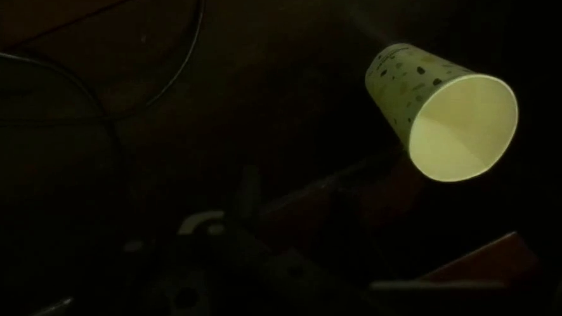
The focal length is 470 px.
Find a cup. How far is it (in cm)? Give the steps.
Location: (448, 106)
Opposite edges: (368, 91), (508, 145)
Size in pixels = √((508 − 368)² + (145 − 91)²) = 150 px
Real size ≈ 11.5 cm
Distance from the camera = focal length × real size / size in pixels = 470 × 11.5 / 150 = 36.0 cm
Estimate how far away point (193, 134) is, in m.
0.397
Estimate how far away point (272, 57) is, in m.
0.387
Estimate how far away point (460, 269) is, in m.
0.356
